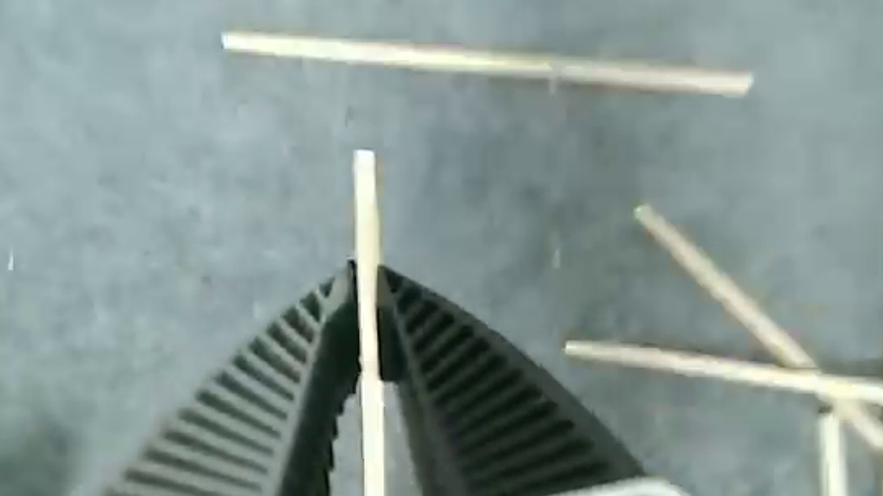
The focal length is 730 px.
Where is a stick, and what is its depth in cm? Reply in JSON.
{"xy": [368, 52], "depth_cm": 27.3}
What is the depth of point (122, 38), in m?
0.28
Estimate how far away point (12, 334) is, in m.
0.25
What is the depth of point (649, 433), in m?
0.24
